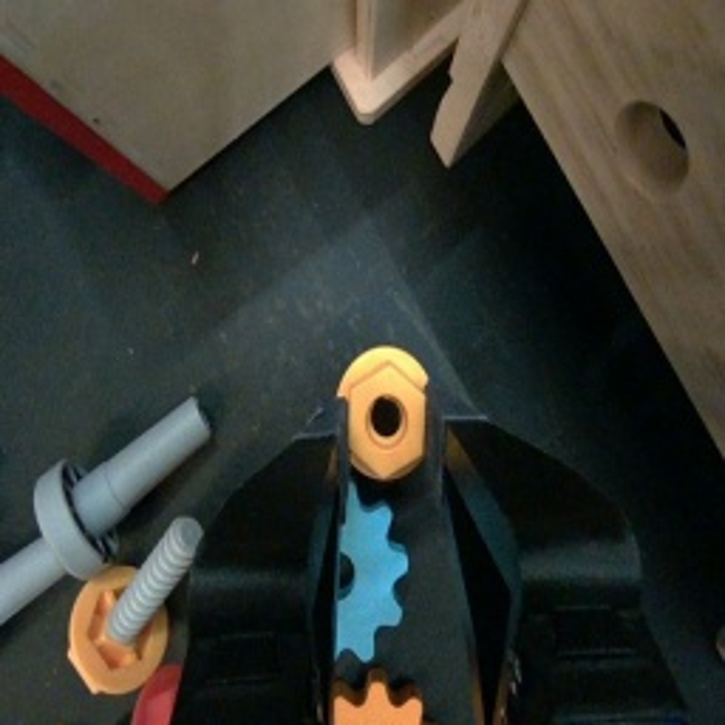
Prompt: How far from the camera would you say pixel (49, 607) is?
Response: 14.3 cm

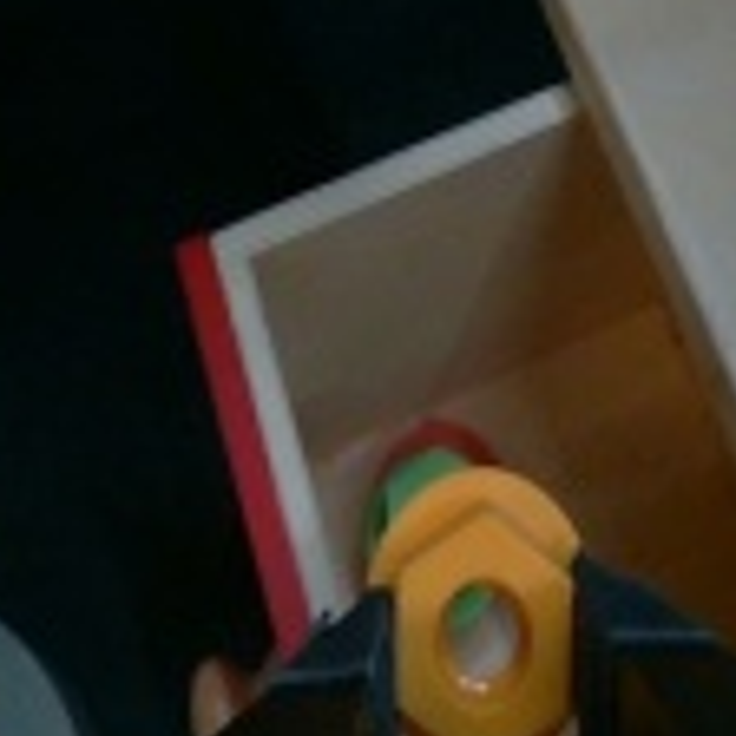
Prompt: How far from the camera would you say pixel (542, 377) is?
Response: 27.2 cm

